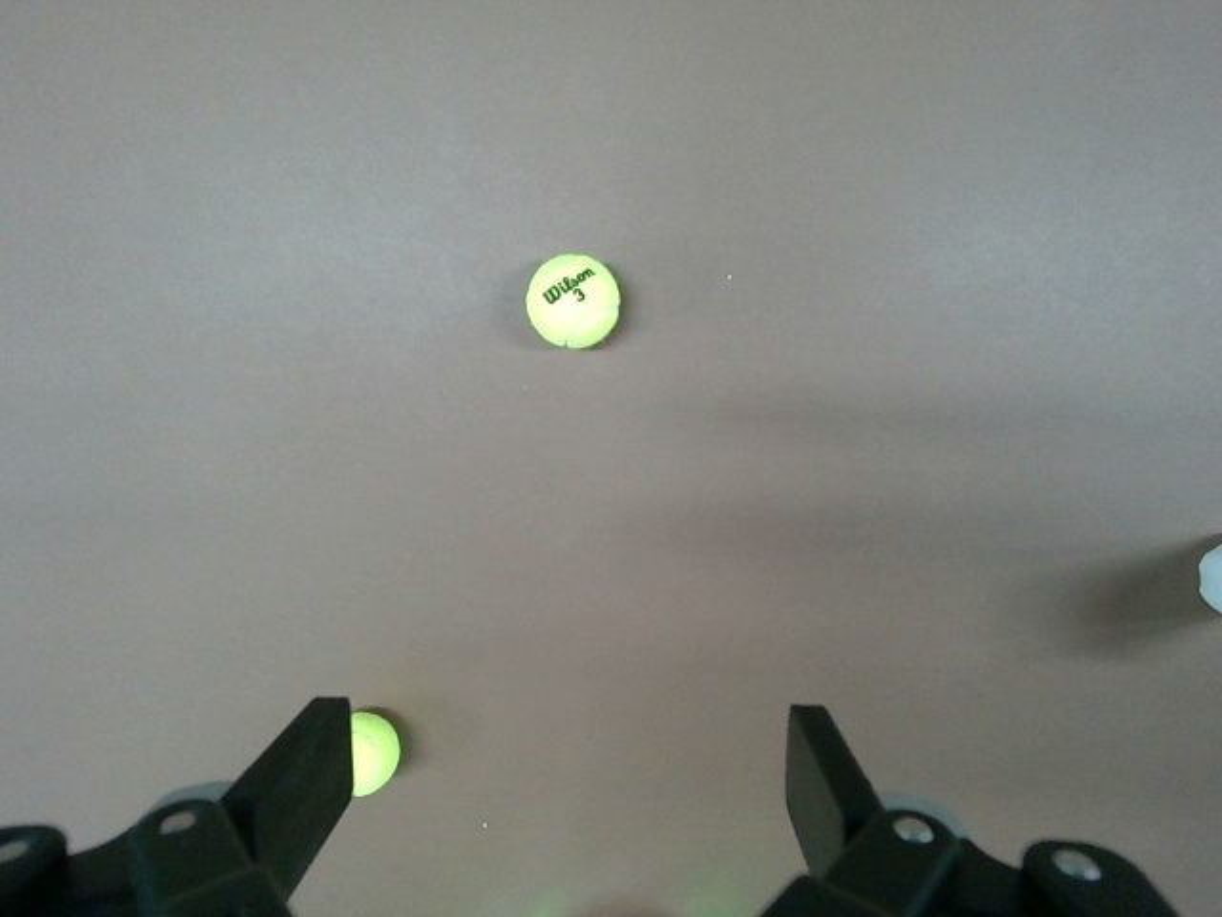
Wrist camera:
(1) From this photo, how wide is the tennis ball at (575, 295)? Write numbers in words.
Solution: Seven centimetres
